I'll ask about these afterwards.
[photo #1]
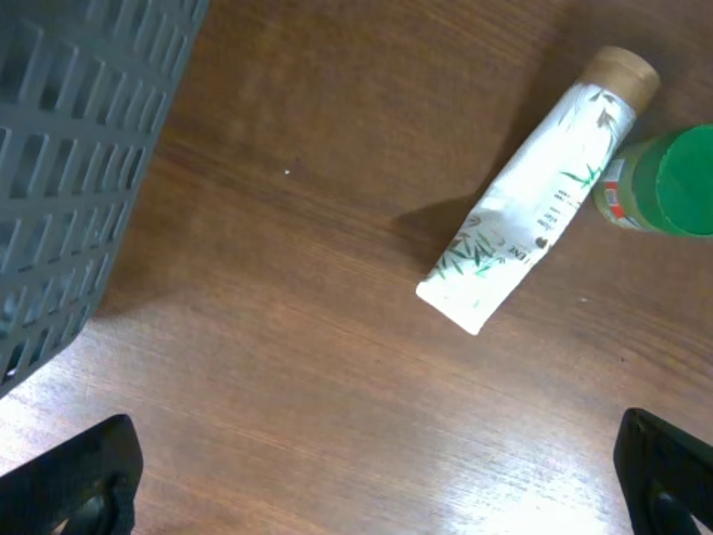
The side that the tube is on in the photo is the right.
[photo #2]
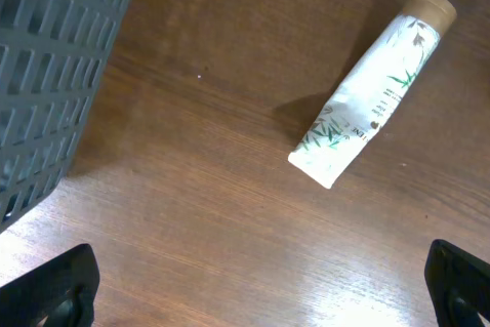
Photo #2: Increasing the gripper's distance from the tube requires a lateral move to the left.
